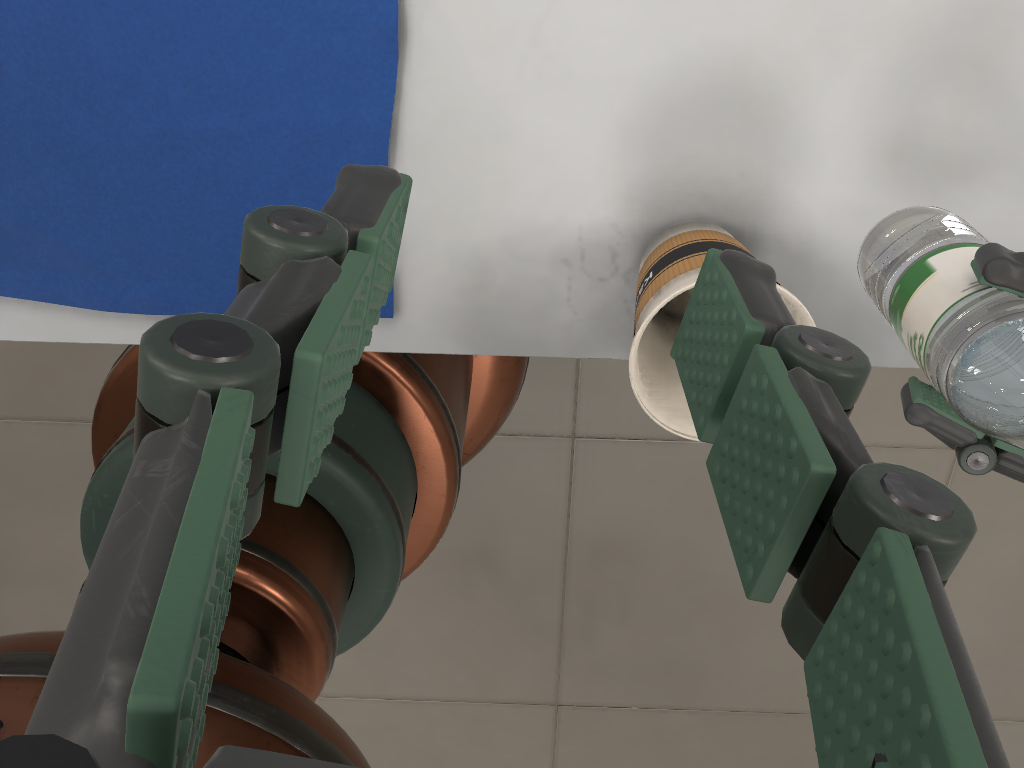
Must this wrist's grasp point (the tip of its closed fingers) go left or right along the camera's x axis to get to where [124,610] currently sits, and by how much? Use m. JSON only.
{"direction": "left", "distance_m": 0.037}

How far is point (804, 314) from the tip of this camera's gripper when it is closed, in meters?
0.30

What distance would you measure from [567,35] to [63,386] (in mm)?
1241

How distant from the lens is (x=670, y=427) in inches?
18.61

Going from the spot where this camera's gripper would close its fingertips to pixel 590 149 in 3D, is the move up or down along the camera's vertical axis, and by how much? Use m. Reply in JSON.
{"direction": "up", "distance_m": 0.115}

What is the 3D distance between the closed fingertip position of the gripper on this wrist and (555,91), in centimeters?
36.0

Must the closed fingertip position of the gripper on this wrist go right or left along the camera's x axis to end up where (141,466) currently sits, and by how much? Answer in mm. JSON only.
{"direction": "left", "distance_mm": 46}

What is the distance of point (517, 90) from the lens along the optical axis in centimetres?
50.1

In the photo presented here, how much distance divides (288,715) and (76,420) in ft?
3.72

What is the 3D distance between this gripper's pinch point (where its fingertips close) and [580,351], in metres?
0.41

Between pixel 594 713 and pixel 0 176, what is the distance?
154.1 cm

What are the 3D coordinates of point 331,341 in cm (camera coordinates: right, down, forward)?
(-2.3, -0.5, 12.0)

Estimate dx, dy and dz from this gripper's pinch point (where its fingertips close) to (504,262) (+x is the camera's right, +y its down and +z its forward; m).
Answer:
(-0.011, -0.058, 0.380)

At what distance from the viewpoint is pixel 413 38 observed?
489 mm

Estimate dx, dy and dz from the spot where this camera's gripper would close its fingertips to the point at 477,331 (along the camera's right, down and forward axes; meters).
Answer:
(-0.027, -0.019, 0.402)

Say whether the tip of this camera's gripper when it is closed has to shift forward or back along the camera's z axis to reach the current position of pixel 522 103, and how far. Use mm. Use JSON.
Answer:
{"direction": "forward", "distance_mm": 334}

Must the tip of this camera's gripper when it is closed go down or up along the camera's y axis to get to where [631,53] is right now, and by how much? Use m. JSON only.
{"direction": "up", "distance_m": 0.158}

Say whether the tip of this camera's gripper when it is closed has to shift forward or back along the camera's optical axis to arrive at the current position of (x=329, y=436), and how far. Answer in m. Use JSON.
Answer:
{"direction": "back", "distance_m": 0.032}

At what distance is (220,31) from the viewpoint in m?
0.49

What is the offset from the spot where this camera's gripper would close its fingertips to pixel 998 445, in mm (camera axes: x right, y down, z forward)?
(205, 39, 243)
